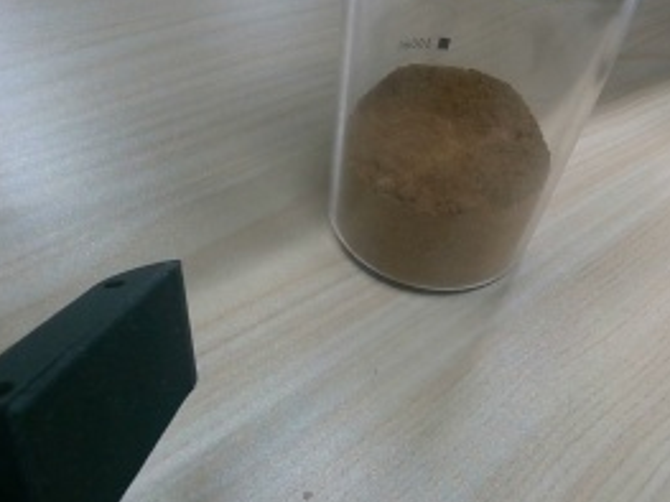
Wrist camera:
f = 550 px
In camera coordinates, the spot at (322,431) has a depth of 11.6 cm.
The distance from the camera to the spot at (164,75) is 19.9 cm.
Seen from the camera, of the spot at (335,299) and the spot at (615,166) the further one is the spot at (615,166).
The distance from the spot at (322,431) to the spot at (199,149) is 9.7 cm.
